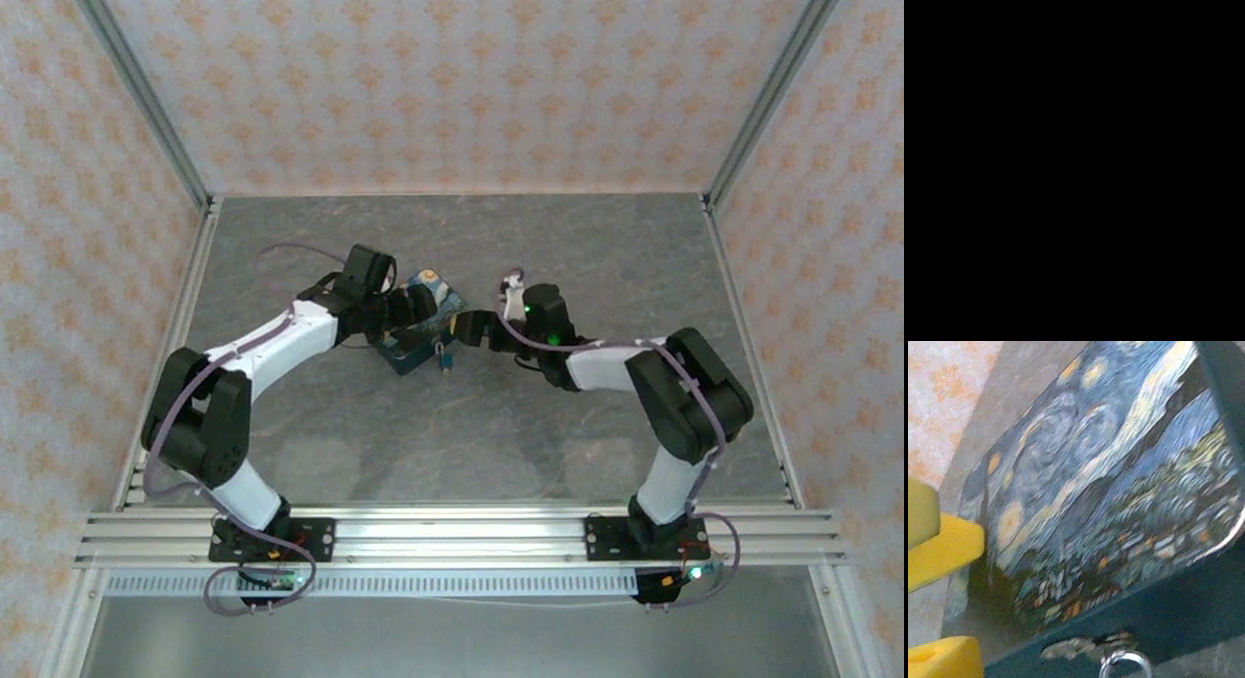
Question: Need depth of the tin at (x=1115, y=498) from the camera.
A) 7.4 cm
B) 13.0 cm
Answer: B) 13.0 cm

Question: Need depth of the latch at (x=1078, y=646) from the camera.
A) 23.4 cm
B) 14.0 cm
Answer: B) 14.0 cm

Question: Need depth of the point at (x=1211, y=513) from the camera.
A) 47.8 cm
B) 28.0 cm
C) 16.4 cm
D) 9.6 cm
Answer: D) 9.6 cm

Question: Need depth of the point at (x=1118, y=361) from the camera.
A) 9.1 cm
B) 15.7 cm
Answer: B) 15.7 cm

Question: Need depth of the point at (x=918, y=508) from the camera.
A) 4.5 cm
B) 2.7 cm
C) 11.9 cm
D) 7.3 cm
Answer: C) 11.9 cm

